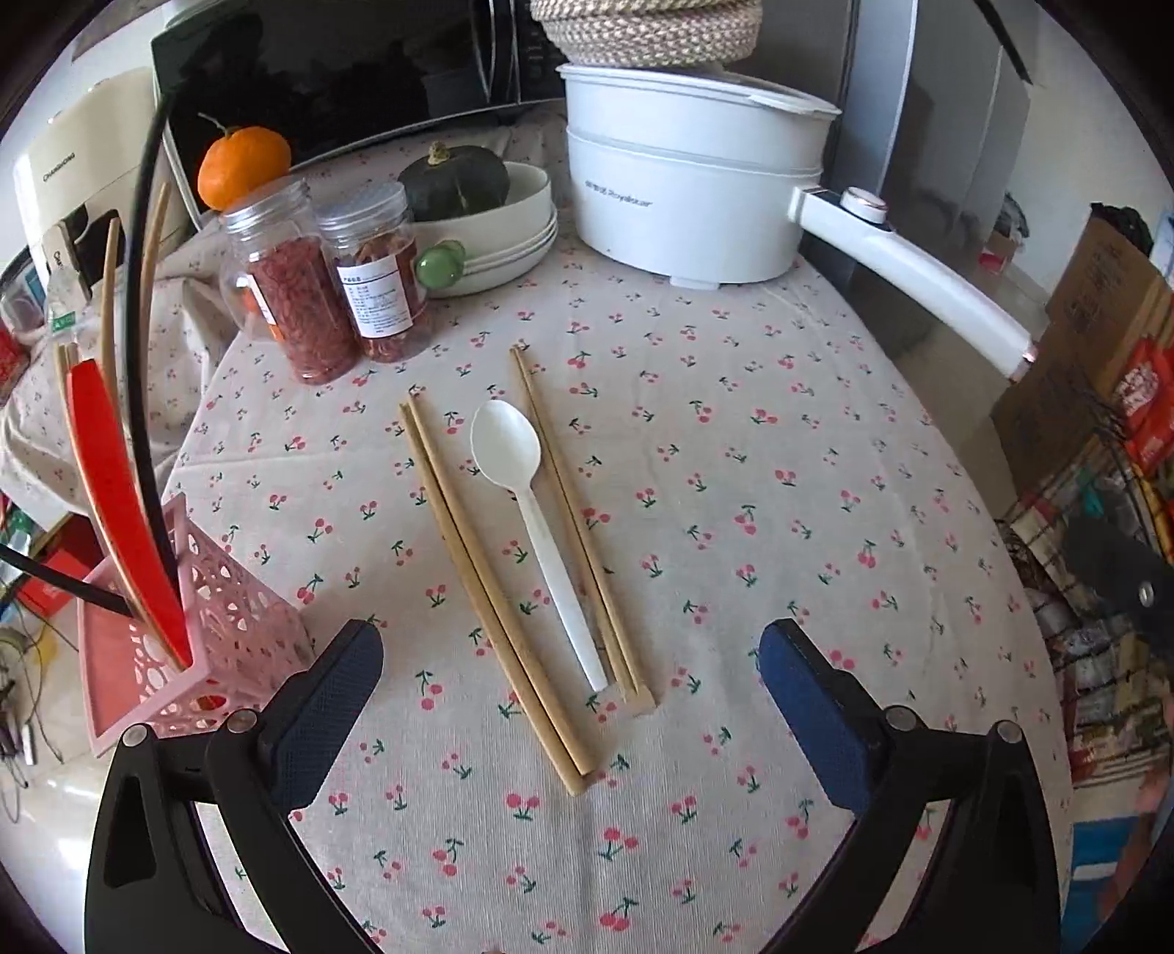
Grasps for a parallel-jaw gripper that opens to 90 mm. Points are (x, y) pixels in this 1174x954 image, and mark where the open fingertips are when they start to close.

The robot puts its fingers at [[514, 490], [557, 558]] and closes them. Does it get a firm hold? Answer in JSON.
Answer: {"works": false, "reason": "slips"}

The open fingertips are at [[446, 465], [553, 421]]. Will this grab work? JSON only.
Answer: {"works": true}

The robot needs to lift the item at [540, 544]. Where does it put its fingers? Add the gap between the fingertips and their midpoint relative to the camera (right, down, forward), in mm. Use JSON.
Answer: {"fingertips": [[503, 528], [561, 506]], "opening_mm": 31, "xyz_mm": [-21, 11, 226]}

